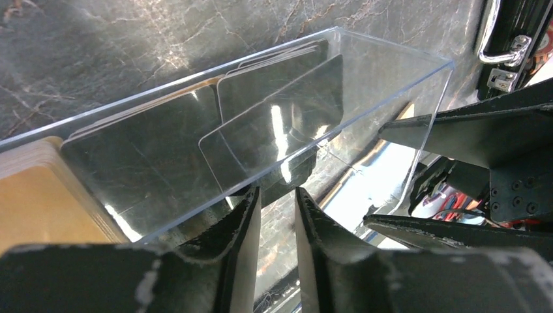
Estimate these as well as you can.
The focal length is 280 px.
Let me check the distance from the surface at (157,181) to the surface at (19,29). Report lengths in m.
0.065 m or so.
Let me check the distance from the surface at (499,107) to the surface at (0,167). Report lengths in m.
0.203 m or so.
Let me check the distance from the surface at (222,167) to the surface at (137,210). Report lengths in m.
0.042 m or so.
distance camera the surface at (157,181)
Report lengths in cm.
I'd say 11.9 cm.
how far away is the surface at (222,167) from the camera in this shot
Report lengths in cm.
About 13.9 cm from the camera.
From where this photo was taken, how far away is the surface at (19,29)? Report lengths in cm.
Roughly 7.5 cm from the viewpoint.
